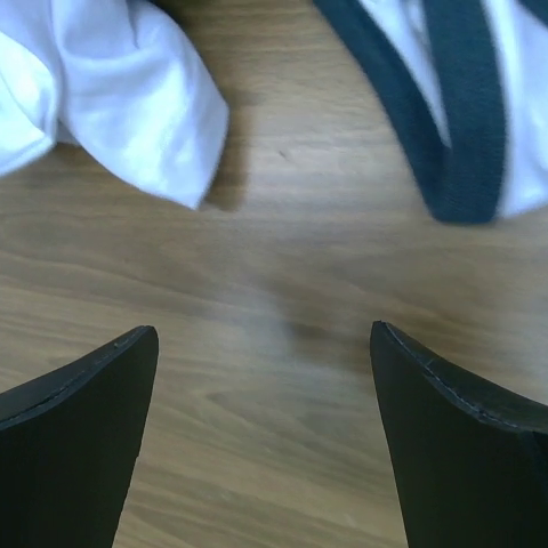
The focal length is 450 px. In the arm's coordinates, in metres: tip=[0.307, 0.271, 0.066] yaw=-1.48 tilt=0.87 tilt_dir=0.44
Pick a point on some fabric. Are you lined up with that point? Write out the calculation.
Fabric: at (510, 97)
Spot straight below the gripper: (301, 317)
Offset right in the image ~ 0.074 m
Offset up in the image ~ 0.076 m
Image right, in the arm's axes = (cos(yaw), sin(yaw)) = (cos(-1.48), sin(-1.48)) = (0.091, -0.996)
Image up, in the arm's axes = (-sin(yaw), cos(yaw)) = (0.996, 0.091)
Move = offset right * image right + offset up * image up = 0.074 * (0.091, -0.996) + 0.076 * (0.996, 0.091) = (0.082, -0.067) m
Target = tip + move = (0.307, 0.271) + (0.082, -0.067) = (0.389, 0.204) m
Distance to move = sqrt(0.082**2 + (-0.067)**2) = 0.106 m
Lined up (within 0.02 m)? 0.106 >= 0.02, so no
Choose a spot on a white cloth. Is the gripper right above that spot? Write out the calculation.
White cloth: at (29, 74)
Spot straight below the gripper: (301, 317)
Offset right in the image ~ -0.075 m
Offset up in the image ~ 0.088 m
Image right, in the arm's axes = (cos(yaw), sin(yaw)) = (cos(-1.48), sin(-1.48)) = (0.091, -0.996)
Image up, in the arm's axes = (-sin(yaw), cos(yaw)) = (0.996, 0.091)
Move = offset right * image right + offset up * image up = -0.075 * (0.091, -0.996) + 0.088 * (0.996, 0.091) = (0.081, 0.083) m
Target = tip + move = (0.307, 0.271) + (0.081, 0.083) = (0.388, 0.354) m
Distance to move = sqrt(0.081**2 + 0.083**2) = 0.116 m
Lined up (within 0.02 m)? 0.116 >= 0.02, so no
